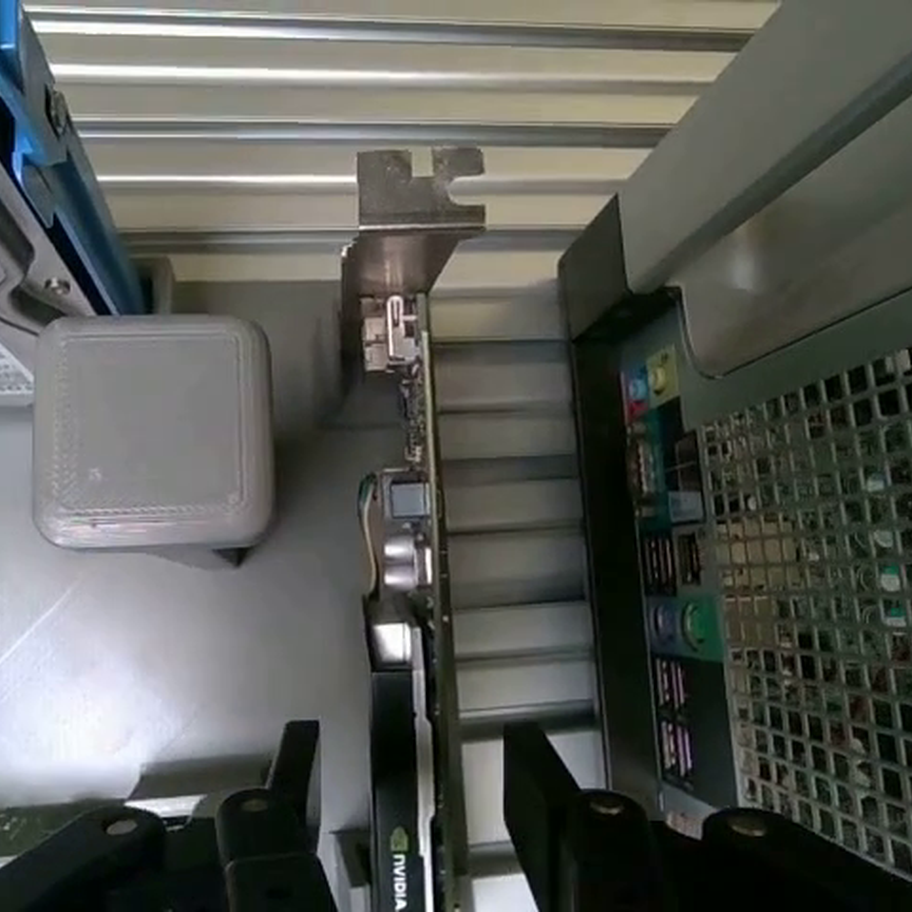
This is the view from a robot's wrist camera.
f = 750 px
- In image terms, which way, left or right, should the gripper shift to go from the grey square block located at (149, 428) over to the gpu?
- Right
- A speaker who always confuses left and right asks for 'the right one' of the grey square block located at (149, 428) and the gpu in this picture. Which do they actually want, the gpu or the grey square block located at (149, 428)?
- The grey square block
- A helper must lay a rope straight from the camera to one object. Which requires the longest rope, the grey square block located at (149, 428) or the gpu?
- The gpu
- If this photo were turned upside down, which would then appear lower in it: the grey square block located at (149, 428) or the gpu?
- The grey square block
